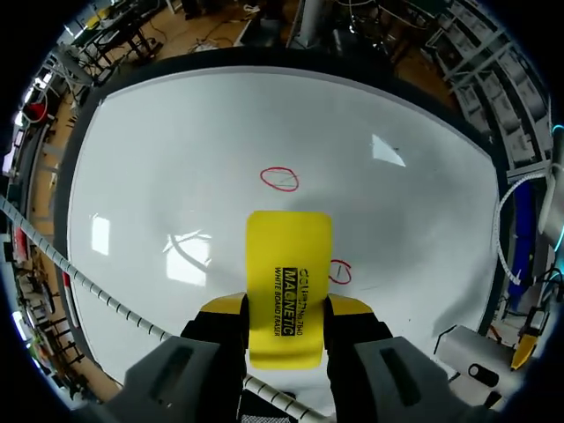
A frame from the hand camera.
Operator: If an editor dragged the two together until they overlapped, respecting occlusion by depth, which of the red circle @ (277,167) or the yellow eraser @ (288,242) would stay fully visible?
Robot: the yellow eraser
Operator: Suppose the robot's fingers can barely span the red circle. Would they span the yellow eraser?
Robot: no
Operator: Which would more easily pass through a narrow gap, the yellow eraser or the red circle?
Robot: the red circle
